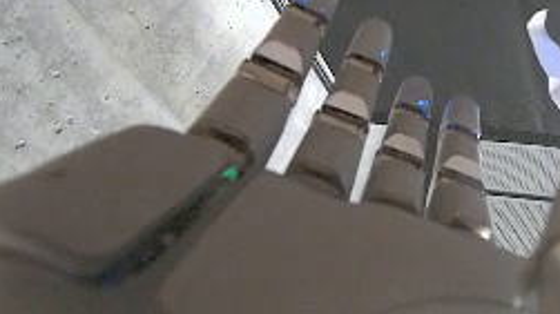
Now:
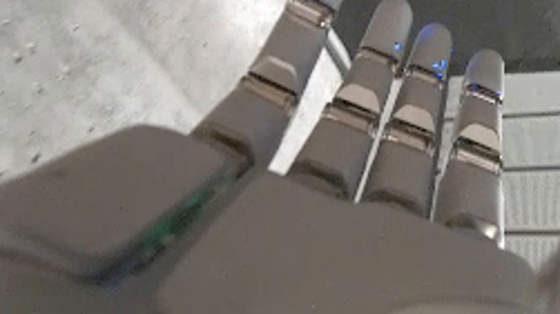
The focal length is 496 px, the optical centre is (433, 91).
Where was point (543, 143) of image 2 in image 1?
out of view
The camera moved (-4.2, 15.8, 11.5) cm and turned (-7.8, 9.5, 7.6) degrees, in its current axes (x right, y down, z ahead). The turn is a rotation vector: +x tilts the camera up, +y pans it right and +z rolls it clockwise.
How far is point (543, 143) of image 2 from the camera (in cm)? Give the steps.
In image 1: out of view, so can't triangulate
Estimated depth ≈ 133.0 cm
